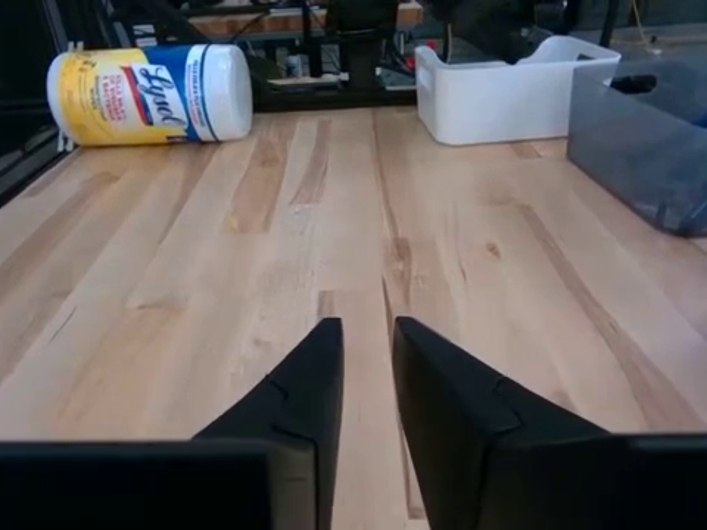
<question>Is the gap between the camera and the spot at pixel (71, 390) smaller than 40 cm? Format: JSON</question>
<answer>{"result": true}</answer>
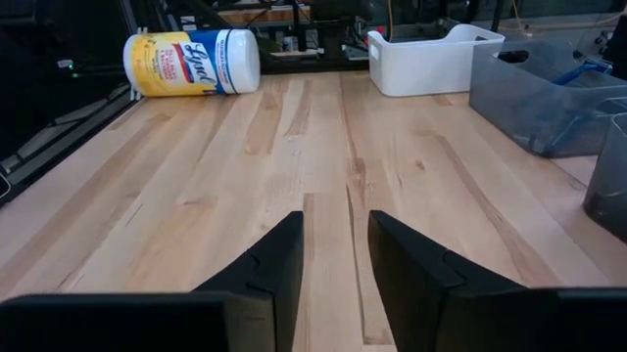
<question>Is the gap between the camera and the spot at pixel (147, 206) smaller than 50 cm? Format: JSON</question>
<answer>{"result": true}</answer>
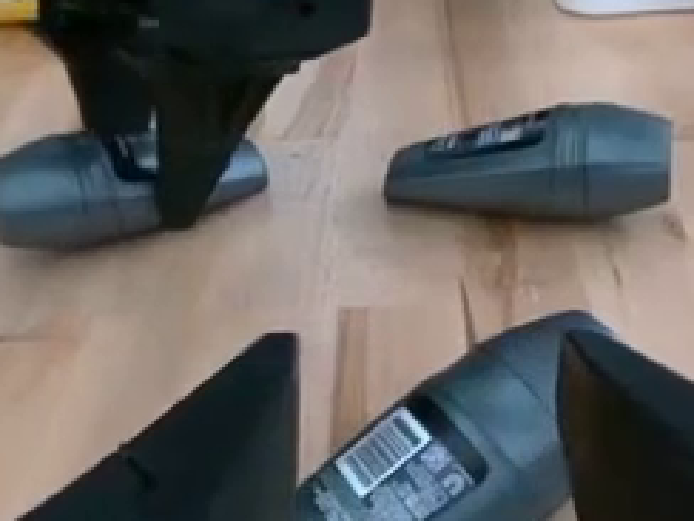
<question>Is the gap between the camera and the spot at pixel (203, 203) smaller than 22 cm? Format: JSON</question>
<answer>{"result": false}</answer>
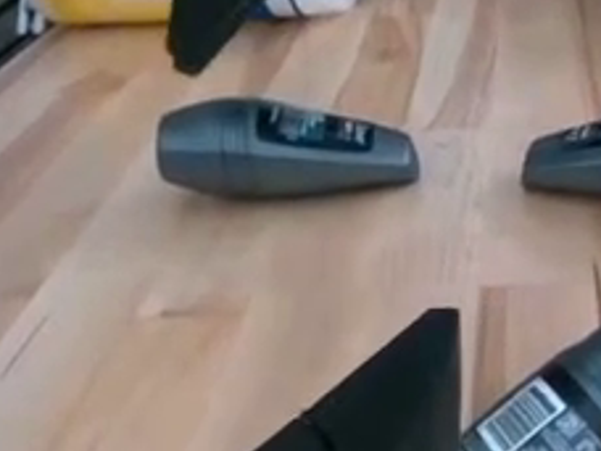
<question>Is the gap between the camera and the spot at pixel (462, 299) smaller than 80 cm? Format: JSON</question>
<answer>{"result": true}</answer>
